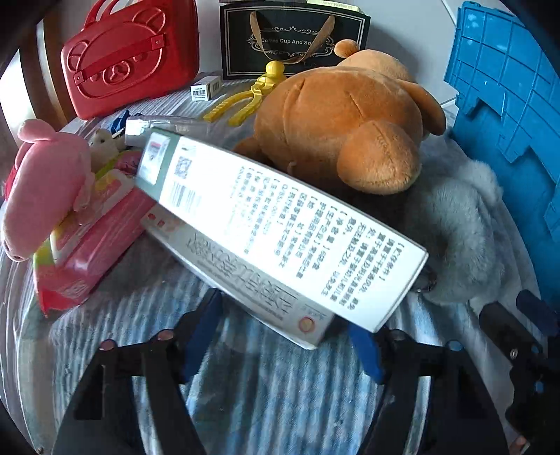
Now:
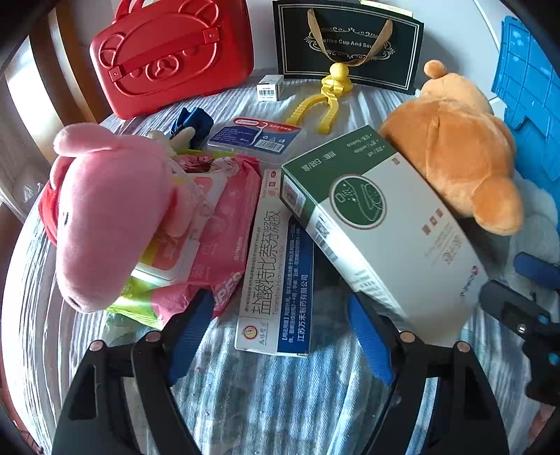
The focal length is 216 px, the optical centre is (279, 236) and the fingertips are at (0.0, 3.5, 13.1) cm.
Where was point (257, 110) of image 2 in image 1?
[187, 109]
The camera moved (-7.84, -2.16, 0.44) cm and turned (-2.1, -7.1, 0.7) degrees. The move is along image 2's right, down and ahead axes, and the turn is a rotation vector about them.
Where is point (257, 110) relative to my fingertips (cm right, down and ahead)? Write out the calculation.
Same point in image 1: (187, 109)
Lens distortion: too large to triangulate
Estimated depth ≈ 27.1 cm
Right of the camera ≈ -3.1 cm
Down from the camera ≈ -18.0 cm
From the fingertips = (right, down, depth) - fingertips = (-3.1, -18.0, 27.1) - (0.0, 3.5, 13.1) = (-3.1, -21.5, 14.0) cm
Would closing now pinch that exact spot? no
